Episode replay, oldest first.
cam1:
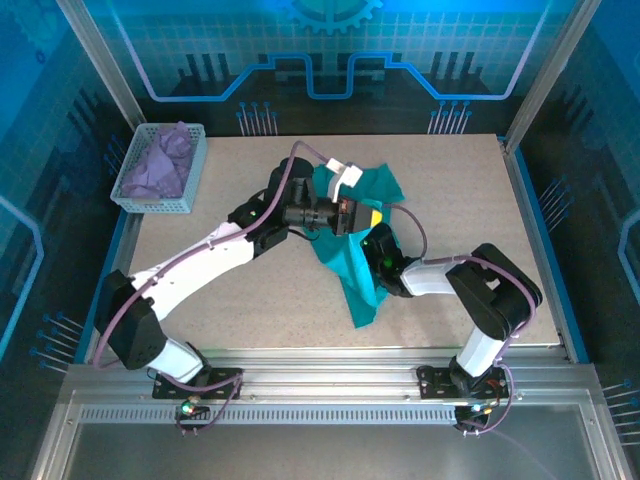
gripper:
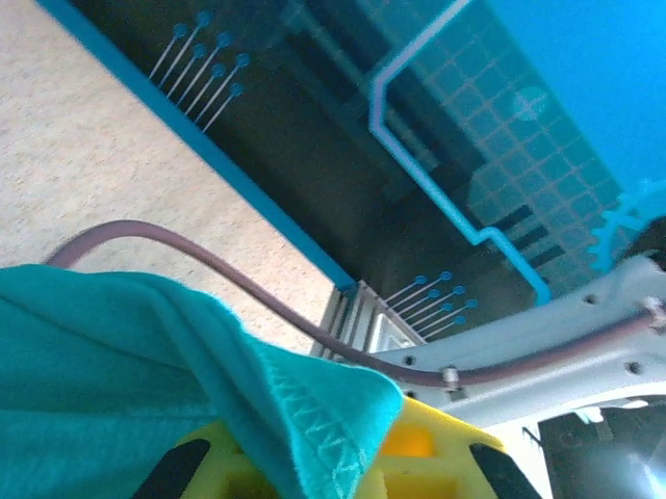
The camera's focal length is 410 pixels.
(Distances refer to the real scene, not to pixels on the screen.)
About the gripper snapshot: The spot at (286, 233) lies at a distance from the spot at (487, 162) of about thirty-two centimetres.
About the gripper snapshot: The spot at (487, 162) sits fifty-seven centimetres from the camera.
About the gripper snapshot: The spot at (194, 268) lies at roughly forty-eight centimetres from the camera.
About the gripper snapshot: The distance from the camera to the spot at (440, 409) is nineteen centimetres.
